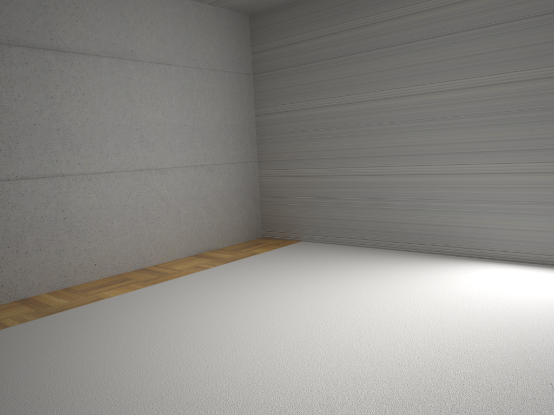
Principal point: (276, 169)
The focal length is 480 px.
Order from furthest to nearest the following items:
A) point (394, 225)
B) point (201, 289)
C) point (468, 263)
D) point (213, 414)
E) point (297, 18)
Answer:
point (297, 18), point (394, 225), point (468, 263), point (201, 289), point (213, 414)

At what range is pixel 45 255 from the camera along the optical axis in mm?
4519

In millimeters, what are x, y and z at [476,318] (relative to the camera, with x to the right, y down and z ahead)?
(1354, 1008, 3239)

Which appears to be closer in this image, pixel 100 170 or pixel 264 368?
pixel 264 368

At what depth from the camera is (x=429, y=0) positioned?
5024mm

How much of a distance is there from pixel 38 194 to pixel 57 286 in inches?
35.9

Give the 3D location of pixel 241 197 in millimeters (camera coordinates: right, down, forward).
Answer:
(-483, 385, 6514)

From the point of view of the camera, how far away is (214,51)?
20.3 ft

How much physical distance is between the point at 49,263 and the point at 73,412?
2.54 meters

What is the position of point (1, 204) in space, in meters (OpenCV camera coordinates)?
(-2.44, 0.31, 4.23)

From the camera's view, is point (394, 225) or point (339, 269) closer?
point (339, 269)

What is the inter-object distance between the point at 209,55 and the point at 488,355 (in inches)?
186

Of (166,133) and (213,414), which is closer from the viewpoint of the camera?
(213,414)

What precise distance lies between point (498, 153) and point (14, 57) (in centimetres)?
464

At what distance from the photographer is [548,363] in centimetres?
253

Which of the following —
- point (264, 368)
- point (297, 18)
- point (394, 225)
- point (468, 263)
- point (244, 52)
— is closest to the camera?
point (264, 368)

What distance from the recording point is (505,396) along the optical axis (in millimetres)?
2231

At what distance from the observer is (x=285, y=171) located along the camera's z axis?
645 cm

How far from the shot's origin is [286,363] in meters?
2.71

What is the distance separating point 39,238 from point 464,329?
372cm

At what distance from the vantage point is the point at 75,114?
4.77 m

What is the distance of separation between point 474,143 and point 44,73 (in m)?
4.26

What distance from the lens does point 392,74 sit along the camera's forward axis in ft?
17.6
